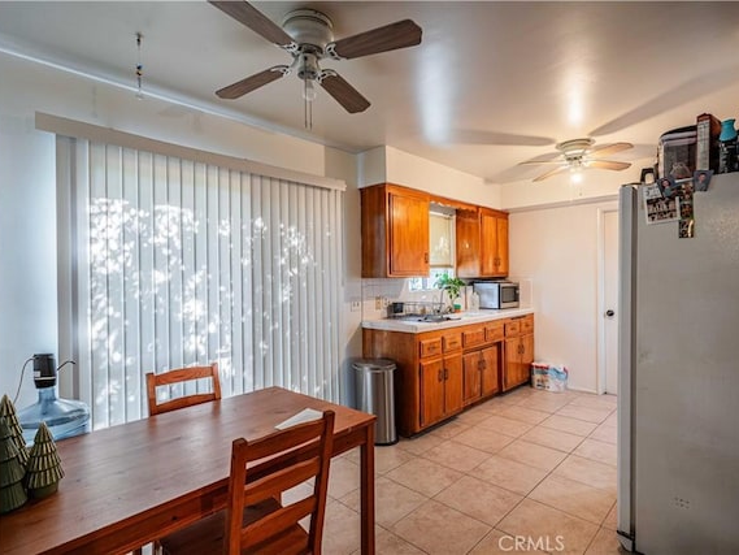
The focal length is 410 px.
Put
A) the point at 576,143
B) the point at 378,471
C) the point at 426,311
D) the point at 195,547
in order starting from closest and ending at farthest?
the point at 195,547 → the point at 378,471 → the point at 576,143 → the point at 426,311

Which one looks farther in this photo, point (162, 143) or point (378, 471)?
point (378, 471)

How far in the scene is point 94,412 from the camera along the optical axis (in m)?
2.20

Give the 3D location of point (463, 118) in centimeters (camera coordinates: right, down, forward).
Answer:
(69, -117, 300)

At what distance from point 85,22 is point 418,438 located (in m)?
3.43

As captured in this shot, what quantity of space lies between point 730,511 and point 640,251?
3.79 ft

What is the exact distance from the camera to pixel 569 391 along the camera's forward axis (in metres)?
4.75

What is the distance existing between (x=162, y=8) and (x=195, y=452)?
1813 mm

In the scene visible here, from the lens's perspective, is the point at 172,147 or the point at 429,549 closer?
the point at 429,549

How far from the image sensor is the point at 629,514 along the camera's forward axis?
2003 millimetres

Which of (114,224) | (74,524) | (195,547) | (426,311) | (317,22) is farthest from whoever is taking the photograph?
(426,311)

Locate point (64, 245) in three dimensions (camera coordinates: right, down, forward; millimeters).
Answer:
(-1581, -168, 2098)

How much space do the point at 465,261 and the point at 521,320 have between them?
37.7 inches

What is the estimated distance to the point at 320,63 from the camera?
7.17 ft

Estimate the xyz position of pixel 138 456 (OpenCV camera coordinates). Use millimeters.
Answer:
(-816, 632, 1431)

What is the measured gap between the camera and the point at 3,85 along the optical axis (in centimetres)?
196

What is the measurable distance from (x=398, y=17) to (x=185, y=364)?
88.9 inches

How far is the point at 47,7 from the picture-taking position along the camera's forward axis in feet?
5.60

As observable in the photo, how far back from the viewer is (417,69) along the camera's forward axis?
2271 millimetres

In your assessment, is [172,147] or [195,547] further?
[172,147]

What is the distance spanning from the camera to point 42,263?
206cm

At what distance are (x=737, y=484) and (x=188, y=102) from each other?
3.46m

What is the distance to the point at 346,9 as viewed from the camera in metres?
1.75
